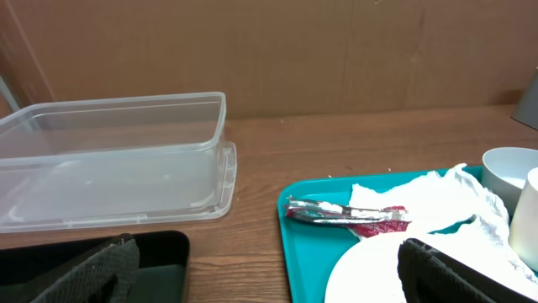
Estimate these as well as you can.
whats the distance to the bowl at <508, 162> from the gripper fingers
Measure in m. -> 0.421 m.
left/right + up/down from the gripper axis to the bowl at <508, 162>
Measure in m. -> 0.322 m right, 0.101 m down.
